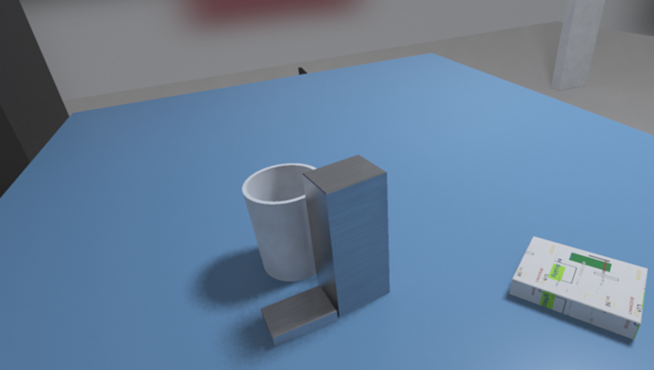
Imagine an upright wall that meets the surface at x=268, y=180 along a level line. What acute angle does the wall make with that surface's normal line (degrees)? About 88 degrees
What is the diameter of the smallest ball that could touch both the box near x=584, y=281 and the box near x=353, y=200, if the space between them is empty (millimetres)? About 128 mm
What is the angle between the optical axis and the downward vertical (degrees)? About 60 degrees
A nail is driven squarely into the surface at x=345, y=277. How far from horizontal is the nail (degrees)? About 0 degrees
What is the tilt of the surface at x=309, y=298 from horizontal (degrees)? About 0 degrees
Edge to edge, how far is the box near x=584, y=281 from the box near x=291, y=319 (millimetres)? About 188 mm
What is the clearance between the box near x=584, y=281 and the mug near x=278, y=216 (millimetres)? About 173 mm
